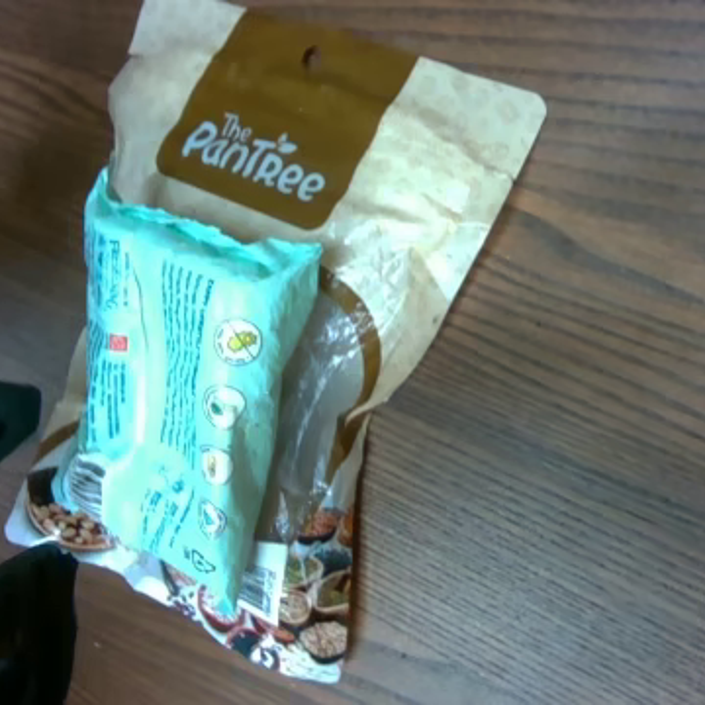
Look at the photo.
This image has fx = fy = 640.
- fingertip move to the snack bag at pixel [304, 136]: Left by 34 mm, up by 50 mm, forward by 137 mm.
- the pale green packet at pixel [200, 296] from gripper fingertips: 104 mm.
